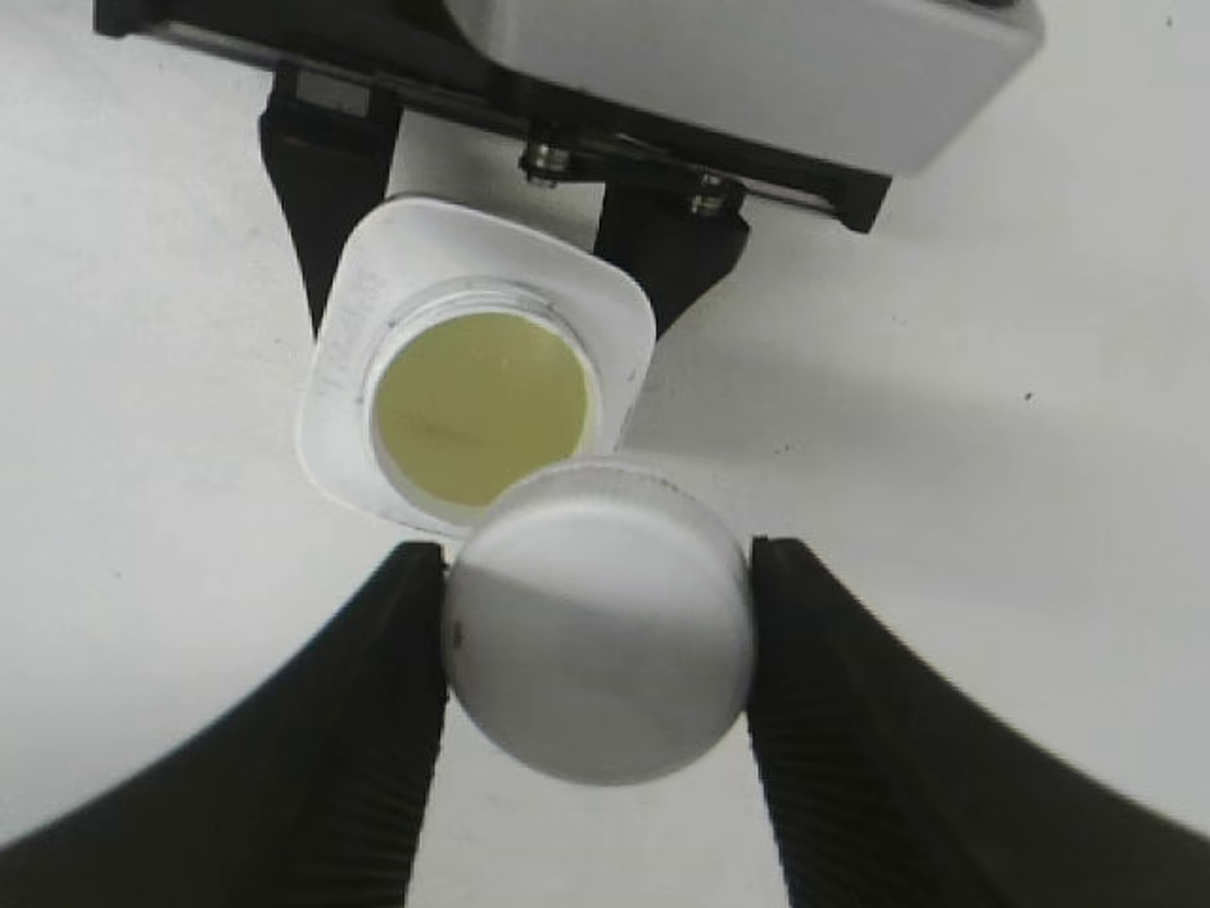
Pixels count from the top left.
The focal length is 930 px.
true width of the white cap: 0.037 metres.
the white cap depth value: 0.110 metres.
